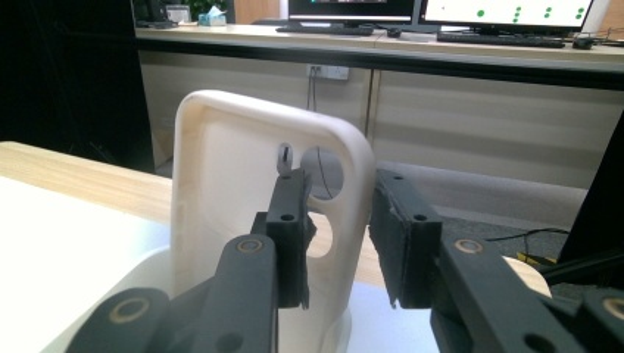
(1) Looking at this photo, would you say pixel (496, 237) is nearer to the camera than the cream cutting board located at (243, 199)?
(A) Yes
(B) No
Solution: B
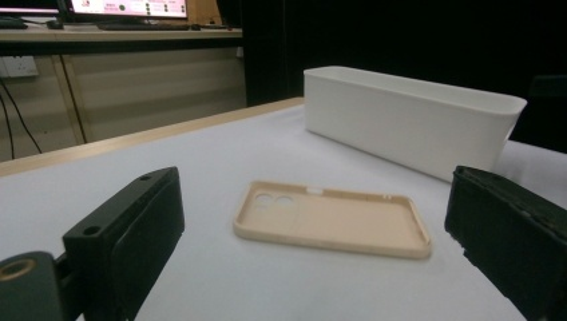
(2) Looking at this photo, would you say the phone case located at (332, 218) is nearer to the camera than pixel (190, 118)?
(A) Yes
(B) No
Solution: A
